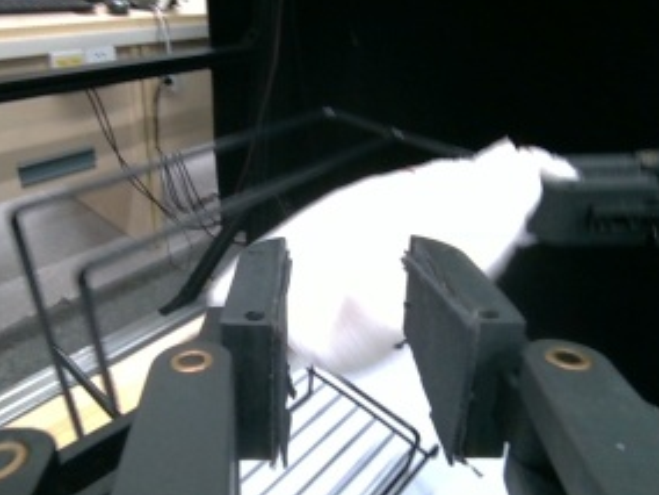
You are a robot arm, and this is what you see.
The estimated depth of pixel x=474, y=17 from the camera is 3.6 feet.
The distance from the camera to pixel x=70, y=263 is 5.2 feet.
distance from pixel x=230, y=122 to pixel x=93, y=170 is roughly 1.4 feet
